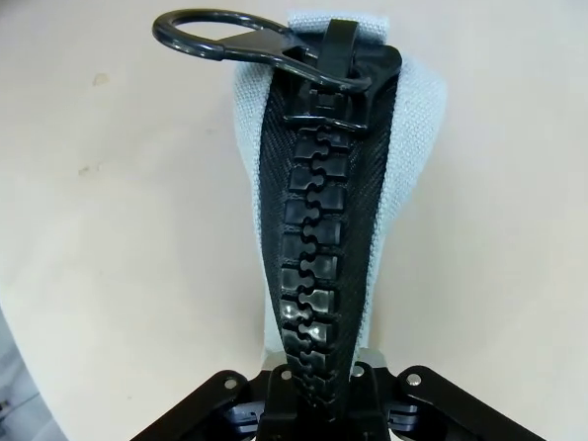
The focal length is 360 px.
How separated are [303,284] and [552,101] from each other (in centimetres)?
18.3

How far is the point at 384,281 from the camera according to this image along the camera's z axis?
0.200 m

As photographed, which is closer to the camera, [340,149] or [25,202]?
[340,149]

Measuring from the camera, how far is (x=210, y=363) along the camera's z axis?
0.233m

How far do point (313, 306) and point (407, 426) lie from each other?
52 mm

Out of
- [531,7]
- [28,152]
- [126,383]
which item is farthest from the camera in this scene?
[126,383]

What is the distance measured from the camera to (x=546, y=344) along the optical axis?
7.76 inches

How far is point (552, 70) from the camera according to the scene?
153 mm

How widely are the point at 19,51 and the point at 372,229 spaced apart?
284 mm

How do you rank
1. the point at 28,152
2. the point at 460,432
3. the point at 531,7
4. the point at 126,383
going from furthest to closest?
the point at 126,383 > the point at 28,152 > the point at 531,7 > the point at 460,432

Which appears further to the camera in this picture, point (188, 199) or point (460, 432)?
point (188, 199)

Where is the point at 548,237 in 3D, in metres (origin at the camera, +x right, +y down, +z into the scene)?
(0.155, 0.010, 0.179)

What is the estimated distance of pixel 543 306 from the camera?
191mm

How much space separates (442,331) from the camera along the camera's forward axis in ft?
0.670

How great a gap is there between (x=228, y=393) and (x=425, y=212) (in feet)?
0.460

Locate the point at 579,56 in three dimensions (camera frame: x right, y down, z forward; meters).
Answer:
(0.168, -0.098, 0.147)

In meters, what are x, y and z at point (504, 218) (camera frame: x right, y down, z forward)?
(0.120, -0.002, 0.181)

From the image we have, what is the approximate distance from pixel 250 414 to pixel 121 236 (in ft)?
0.540

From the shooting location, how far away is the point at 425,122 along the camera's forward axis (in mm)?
87

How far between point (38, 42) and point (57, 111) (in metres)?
0.061

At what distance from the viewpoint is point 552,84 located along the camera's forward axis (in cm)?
15.6

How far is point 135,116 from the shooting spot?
0.636 ft

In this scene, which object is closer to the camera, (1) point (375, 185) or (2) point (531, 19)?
(1) point (375, 185)
